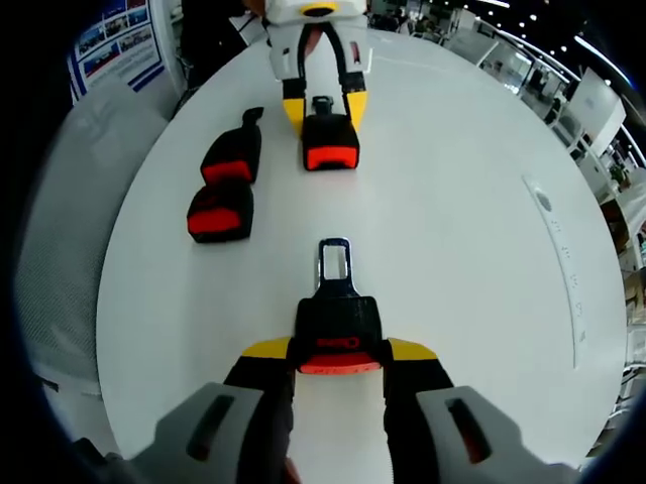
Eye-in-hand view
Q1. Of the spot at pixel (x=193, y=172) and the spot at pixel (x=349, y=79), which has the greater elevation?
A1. spot at pixel (x=349, y=79)

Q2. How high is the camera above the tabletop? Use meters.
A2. 0.143

